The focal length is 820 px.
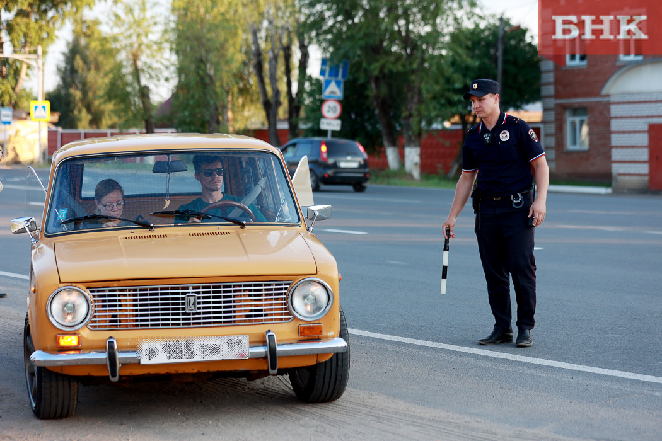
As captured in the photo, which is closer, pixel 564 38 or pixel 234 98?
pixel 564 38

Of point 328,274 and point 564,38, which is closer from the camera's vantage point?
point 328,274

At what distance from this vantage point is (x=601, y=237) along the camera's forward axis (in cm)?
1339

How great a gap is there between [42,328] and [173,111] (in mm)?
42528

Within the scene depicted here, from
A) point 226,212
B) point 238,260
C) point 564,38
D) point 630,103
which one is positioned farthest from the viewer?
point 564,38

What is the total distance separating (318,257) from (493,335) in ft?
7.92

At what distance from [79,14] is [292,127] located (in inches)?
776

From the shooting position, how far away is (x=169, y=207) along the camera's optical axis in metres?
5.42

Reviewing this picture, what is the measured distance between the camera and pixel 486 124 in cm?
623

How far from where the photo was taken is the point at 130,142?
17.9 ft

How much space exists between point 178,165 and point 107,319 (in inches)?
57.6

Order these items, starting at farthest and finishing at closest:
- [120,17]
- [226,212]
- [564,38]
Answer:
1. [120,17]
2. [564,38]
3. [226,212]

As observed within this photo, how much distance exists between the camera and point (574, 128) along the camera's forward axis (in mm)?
34938

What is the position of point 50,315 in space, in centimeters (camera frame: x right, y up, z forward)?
(-142, -49, 419)

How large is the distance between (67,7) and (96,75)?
2727 centimetres

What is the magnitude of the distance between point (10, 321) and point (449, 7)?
81.7ft

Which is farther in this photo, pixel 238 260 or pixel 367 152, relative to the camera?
pixel 367 152

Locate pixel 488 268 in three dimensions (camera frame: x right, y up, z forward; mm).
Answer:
(1215, -368, 6363)

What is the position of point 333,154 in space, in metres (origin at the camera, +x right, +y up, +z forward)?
(0.07, 1.99, 24.83)

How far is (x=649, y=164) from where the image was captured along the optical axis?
88.2 ft

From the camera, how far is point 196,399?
4965 millimetres

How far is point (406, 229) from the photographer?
48.1ft

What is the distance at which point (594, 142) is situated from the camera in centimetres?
3384
